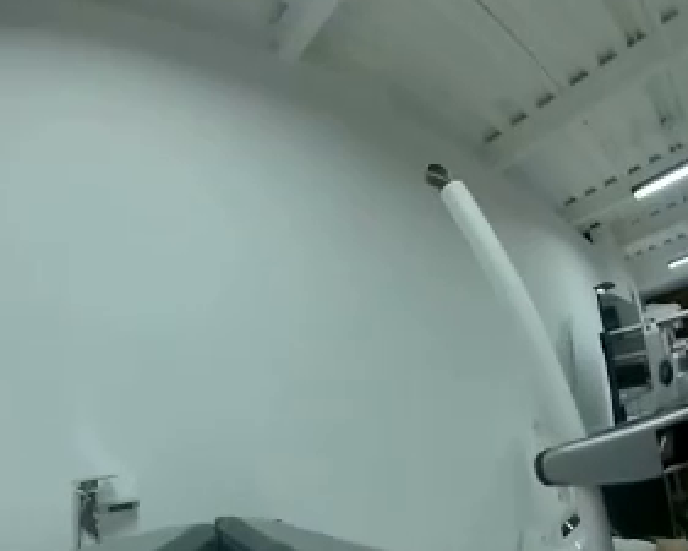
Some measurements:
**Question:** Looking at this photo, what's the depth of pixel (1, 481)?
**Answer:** The camera is 19.8 in from pixel (1, 481).

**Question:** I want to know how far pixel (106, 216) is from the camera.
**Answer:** 36.3 in, roughly.

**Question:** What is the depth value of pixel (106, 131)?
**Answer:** The depth is 40.2 in.

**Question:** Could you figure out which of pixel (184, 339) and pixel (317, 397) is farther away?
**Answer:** Pixel (317, 397), by depth.

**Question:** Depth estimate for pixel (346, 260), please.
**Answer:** 59.3 in.

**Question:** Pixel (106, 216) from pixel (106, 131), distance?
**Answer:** roughly 13.2 in

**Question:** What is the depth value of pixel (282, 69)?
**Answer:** 69.4 in from the camera.

